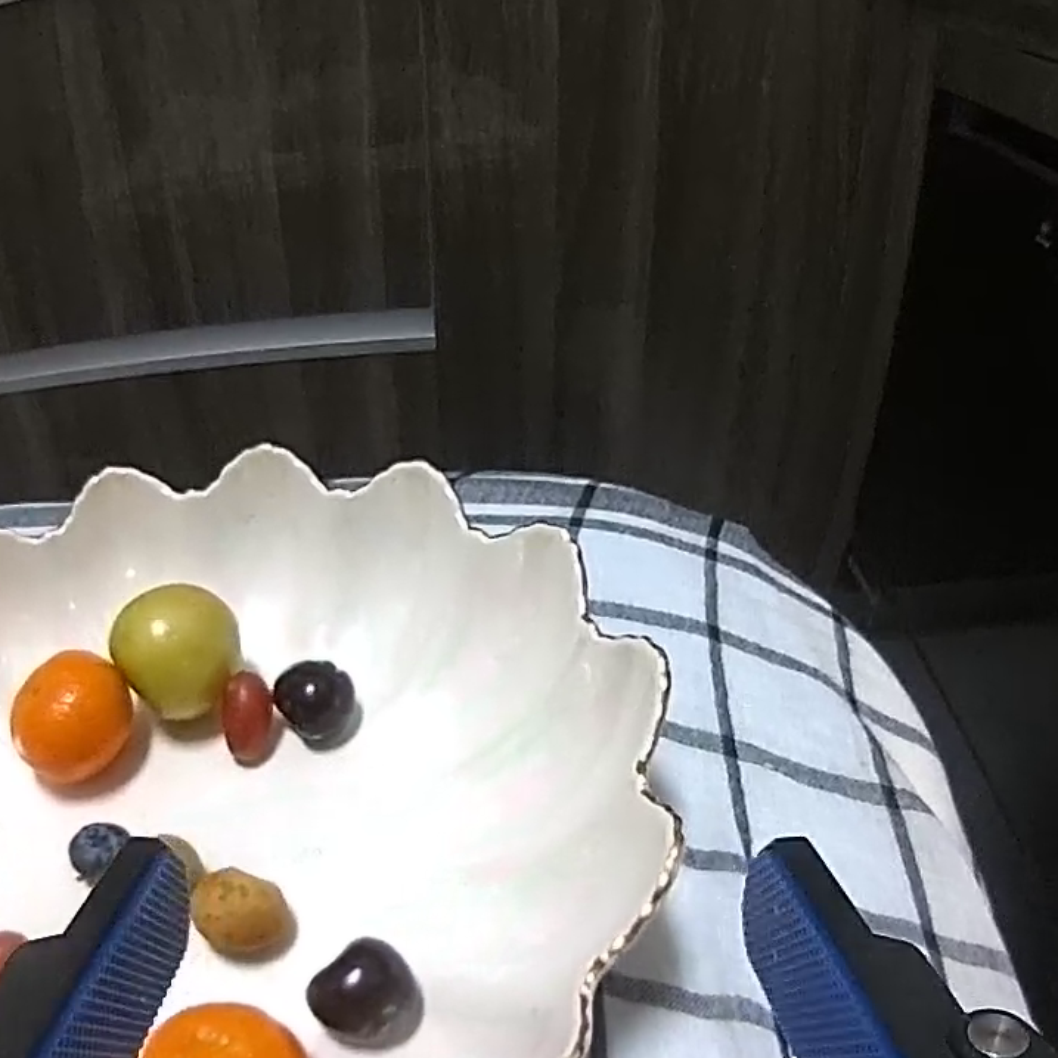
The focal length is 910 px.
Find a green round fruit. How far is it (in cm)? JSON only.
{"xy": [170, 642], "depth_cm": 29.2}
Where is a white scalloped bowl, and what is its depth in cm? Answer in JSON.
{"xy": [490, 830], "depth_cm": 27.0}
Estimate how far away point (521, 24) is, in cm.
56.6
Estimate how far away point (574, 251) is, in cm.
69.1
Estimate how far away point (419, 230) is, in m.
0.673
